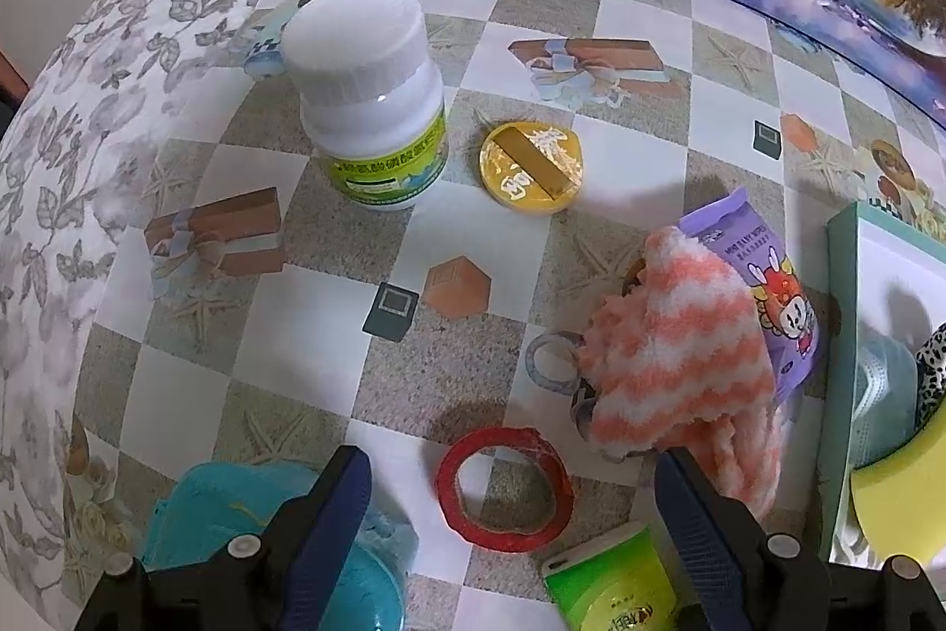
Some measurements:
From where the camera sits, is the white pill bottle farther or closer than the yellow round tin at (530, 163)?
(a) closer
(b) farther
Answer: a
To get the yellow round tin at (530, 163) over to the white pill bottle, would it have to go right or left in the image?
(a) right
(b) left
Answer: b
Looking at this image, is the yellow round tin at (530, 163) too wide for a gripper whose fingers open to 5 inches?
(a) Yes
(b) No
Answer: b
